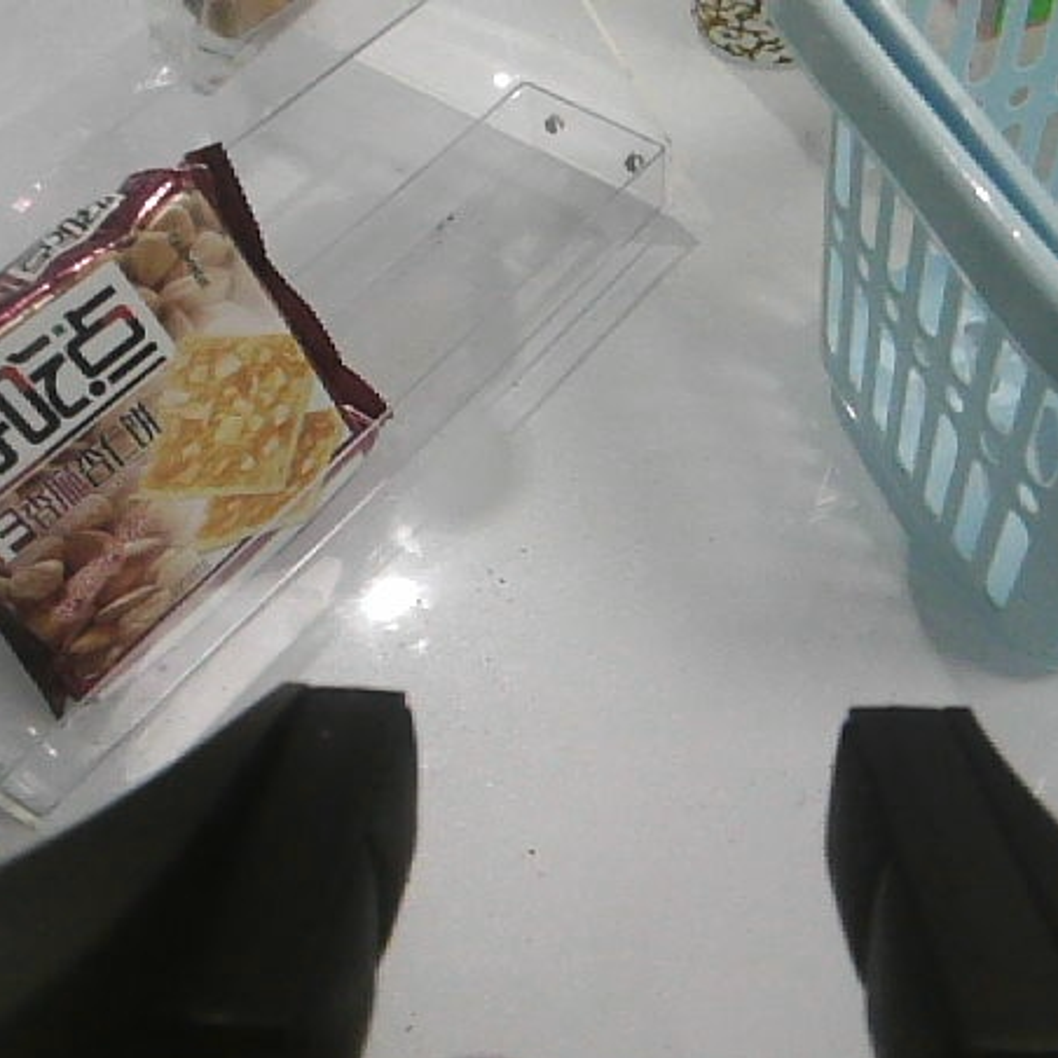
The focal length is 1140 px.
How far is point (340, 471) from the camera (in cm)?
42.5
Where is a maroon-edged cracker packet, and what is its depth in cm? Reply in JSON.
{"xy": [136, 403], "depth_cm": 34.8}
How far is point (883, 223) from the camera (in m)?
0.343
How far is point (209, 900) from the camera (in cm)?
8.4
